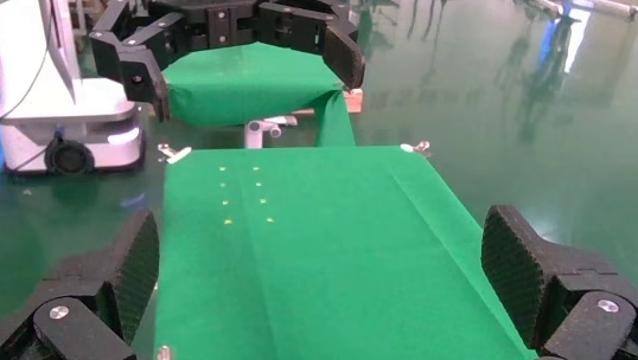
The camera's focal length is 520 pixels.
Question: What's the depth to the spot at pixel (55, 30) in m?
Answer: 1.88 m

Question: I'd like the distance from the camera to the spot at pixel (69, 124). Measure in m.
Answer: 1.98 m

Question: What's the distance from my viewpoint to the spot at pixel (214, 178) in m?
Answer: 1.06 m

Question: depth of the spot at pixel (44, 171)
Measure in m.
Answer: 2.03 m

